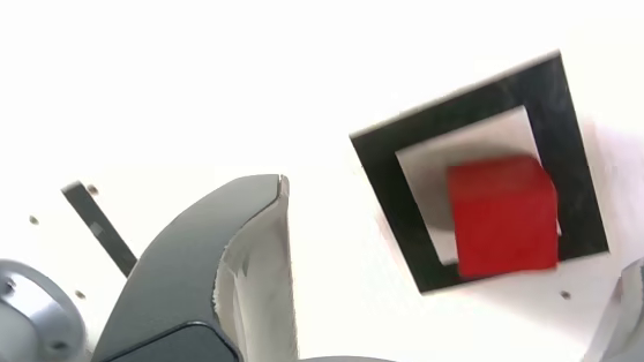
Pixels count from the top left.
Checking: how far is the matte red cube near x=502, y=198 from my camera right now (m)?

0.183

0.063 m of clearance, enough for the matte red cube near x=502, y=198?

yes

